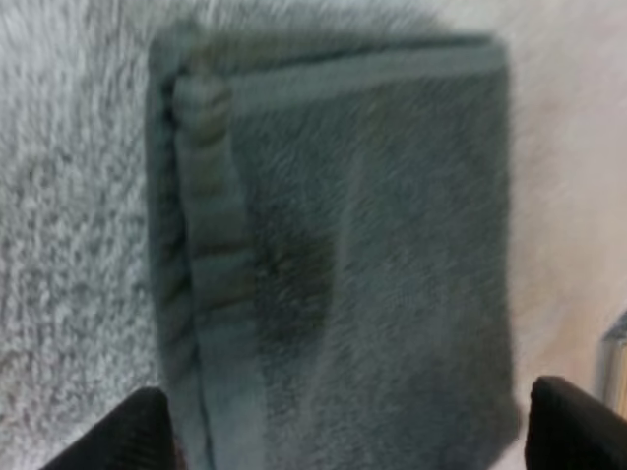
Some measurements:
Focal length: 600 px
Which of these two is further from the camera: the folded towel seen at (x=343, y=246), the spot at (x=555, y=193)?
The spot at (x=555, y=193).
